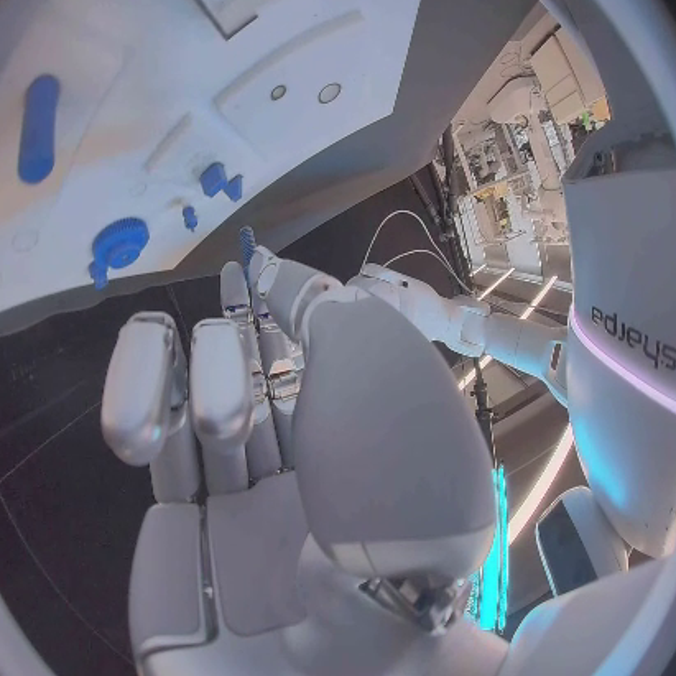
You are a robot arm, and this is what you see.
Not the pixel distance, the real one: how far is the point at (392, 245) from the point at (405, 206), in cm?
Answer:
11.4
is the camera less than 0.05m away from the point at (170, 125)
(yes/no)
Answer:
No
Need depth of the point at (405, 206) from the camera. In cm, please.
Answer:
64.7
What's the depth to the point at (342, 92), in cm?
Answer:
15.8
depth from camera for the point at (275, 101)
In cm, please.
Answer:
13.1
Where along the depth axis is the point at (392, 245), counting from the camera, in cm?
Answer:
67.1
